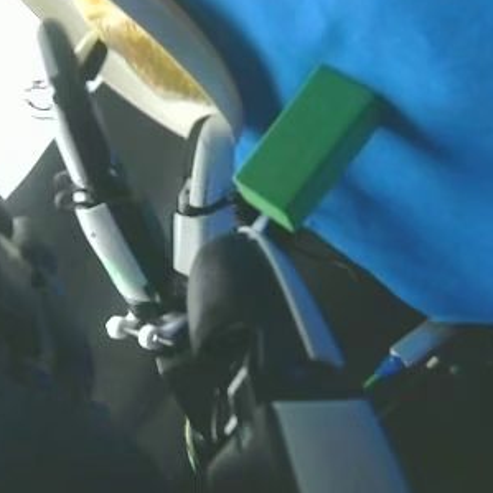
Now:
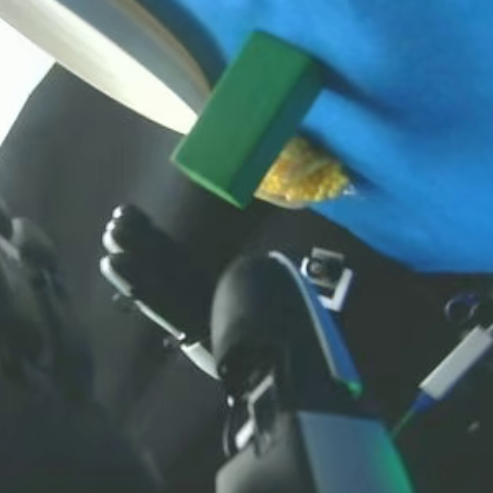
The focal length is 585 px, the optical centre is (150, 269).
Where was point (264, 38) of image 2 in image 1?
[330, 73]
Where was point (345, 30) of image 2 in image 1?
[415, 72]
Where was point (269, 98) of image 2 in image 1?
[329, 129]
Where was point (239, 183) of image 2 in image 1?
[295, 208]
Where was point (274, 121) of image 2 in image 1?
[332, 152]
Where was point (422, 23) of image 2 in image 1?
out of view
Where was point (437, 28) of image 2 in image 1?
out of view
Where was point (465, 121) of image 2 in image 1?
out of view
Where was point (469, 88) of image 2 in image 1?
out of view
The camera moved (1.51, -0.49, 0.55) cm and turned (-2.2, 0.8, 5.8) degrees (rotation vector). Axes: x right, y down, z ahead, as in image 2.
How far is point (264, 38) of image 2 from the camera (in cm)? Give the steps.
Same point in image 1: (330, 73)
Lens distortion: too large to triangulate
Depth by eye: about 20.7 cm
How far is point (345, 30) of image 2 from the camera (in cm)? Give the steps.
Same point in image 1: (415, 72)
Lens distortion: too large to triangulate
Depth by eye: about 16.6 cm
